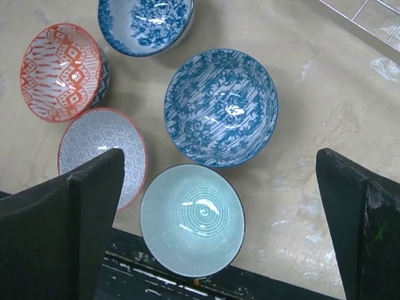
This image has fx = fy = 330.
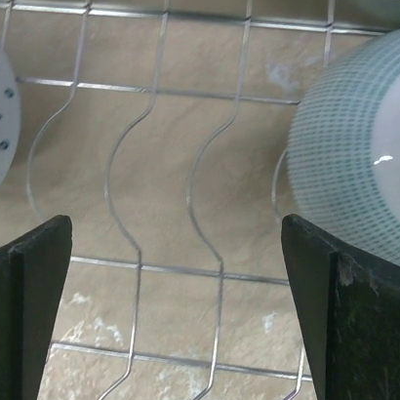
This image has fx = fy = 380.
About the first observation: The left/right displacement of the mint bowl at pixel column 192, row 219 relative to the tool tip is 3.3 cm left.
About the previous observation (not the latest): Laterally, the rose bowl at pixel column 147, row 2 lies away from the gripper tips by 9.2 cm left.
